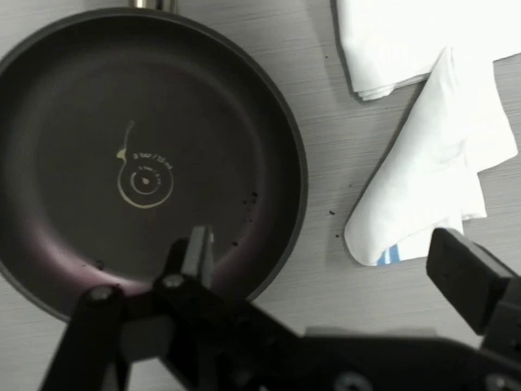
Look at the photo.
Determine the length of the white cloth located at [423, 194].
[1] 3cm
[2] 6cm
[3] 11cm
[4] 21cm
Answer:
4
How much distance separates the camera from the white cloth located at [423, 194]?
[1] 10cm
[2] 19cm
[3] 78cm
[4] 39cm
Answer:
4
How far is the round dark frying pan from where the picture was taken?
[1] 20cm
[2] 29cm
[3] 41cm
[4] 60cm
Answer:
3
